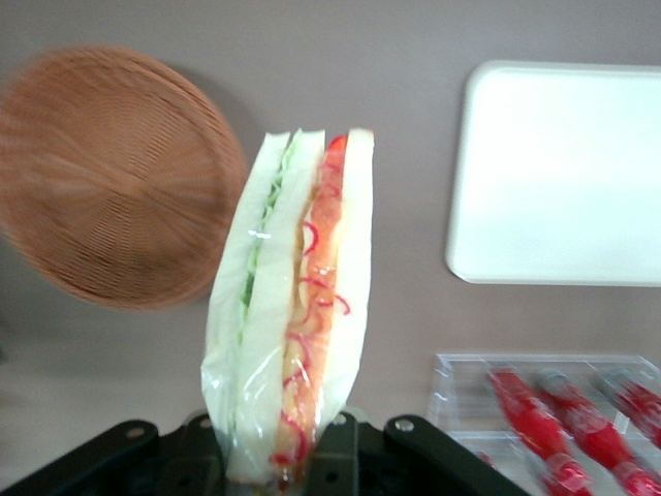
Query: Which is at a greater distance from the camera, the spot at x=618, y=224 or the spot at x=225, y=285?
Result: the spot at x=618, y=224
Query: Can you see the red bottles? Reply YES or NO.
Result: YES
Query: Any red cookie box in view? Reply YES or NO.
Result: NO
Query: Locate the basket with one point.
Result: x=108, y=176
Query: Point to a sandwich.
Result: x=294, y=310
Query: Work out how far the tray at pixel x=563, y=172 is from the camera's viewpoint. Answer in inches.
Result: 19.5 in
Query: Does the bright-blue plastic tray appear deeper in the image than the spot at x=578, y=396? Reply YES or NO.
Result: I'd need a view that shows the bright-blue plastic tray, and this one doesn't.
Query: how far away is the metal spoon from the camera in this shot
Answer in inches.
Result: I don't see a metal spoon.
